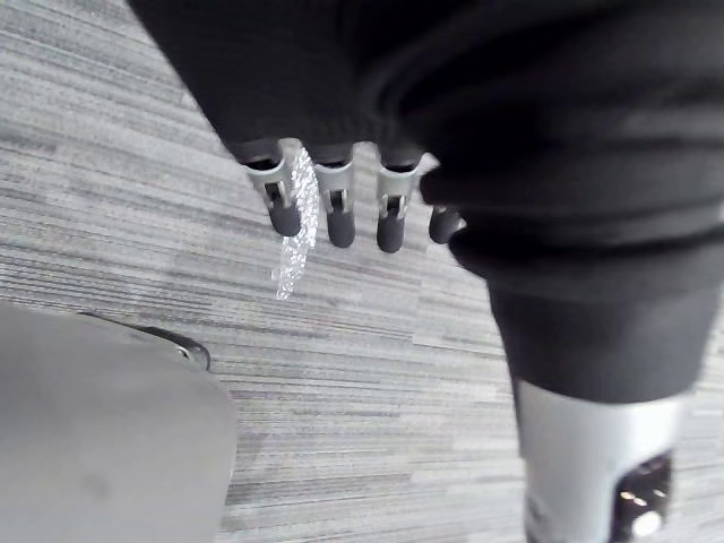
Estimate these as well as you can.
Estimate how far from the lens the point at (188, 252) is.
47.6 centimetres, roughly.
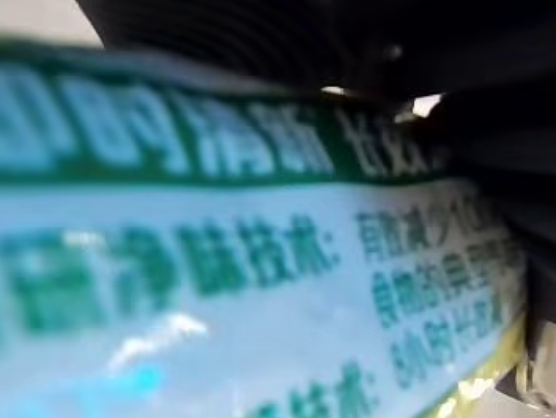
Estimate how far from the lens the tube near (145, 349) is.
4.4 centimetres, roughly.
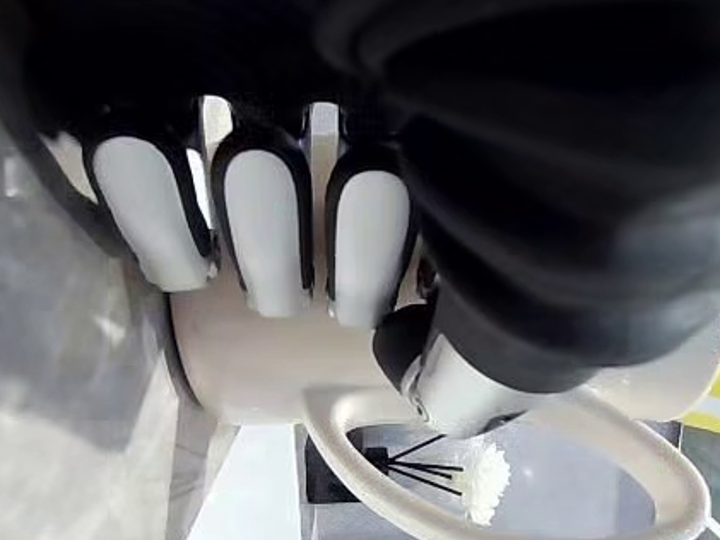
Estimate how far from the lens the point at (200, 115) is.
9.5 centimetres, roughly.
